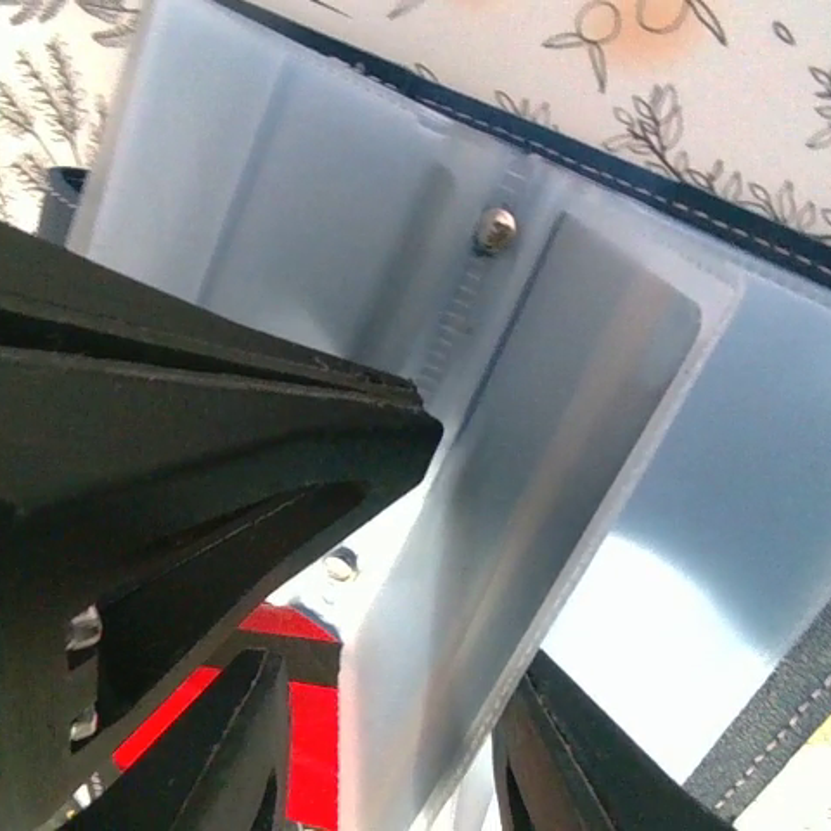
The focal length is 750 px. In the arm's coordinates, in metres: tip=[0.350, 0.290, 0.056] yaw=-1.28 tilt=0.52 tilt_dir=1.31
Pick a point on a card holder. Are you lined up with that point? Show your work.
Card holder: at (747, 423)
Going straight down, the gripper lands at: (512, 567)
Gap right in the image ≈ 0.037 m
Gap up in the image ≈ 0.029 m
Image right, in the arm's axes = (cos(yaw), sin(yaw)) = (cos(-1.28), sin(-1.28)) = (0.287, -0.958)
Image up, in the arm's axes = (-sin(yaw), cos(yaw)) = (0.958, 0.287)
Move = gap right · image right + gap up · image up = 0.037 · (0.287, -0.958) + 0.029 · (0.958, 0.287) = (0.038, -0.027) m
Target = tip + move = (0.350, 0.290) + (0.038, -0.027) = (0.388, 0.263) m
Length of the move = √(0.038² + (-0.027)²) = 0.047 m
Lined up (within 0.02 m)? 0.047 ≥ 0.02, so no
